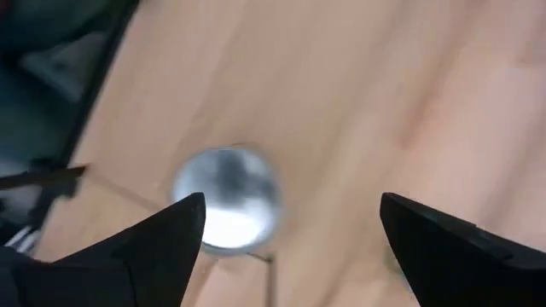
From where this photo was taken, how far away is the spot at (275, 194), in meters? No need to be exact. The camera is 0.28 m from the spot at (275, 194).
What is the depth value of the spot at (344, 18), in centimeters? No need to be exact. Around 27 cm.
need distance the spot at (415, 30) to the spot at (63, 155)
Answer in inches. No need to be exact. Estimated: 16 in.
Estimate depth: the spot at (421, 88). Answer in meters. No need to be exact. About 0.31 m.
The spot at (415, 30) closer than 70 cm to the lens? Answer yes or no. Yes
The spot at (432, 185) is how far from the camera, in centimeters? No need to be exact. Somewhere near 31 cm.
